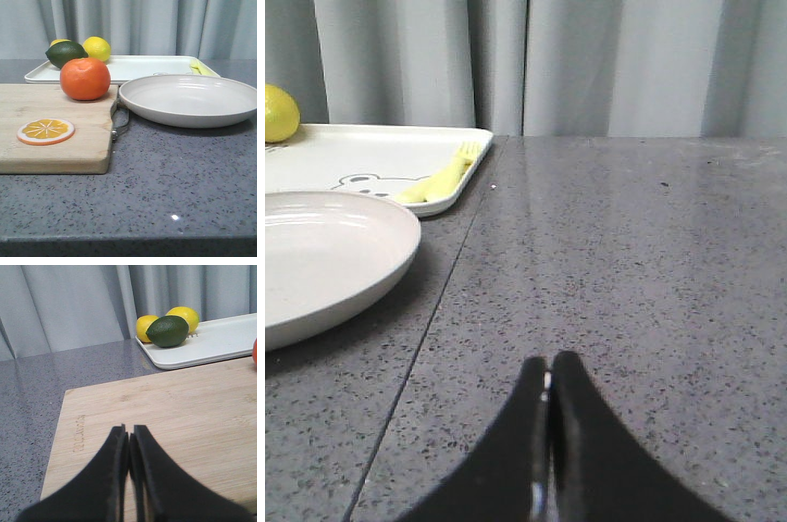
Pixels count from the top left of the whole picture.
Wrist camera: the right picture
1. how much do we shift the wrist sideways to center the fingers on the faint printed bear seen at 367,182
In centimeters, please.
17.5 centimeters left
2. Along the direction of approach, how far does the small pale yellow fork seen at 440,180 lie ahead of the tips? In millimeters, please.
Roughly 375 millimeters
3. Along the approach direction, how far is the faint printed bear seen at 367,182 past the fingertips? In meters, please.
Roughly 0.396 meters
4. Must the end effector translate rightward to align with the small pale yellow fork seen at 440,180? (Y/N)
N
